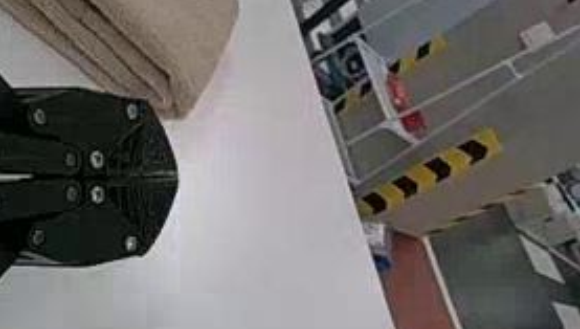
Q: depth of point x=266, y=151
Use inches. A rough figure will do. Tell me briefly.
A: Around 17 inches.
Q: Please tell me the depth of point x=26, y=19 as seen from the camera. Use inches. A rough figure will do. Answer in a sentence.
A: Point x=26, y=19 sits about 11 inches away.
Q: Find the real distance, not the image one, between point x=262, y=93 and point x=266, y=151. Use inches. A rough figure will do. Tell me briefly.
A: ~3 inches
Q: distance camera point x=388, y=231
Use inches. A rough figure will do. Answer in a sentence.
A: It's about 88 inches away.
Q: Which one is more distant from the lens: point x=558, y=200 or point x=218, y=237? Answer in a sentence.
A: I'd go with point x=558, y=200.
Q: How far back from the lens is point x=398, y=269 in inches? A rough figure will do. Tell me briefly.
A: Approximately 102 inches.
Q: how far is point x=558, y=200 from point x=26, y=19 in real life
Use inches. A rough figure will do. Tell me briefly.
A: ~345 inches
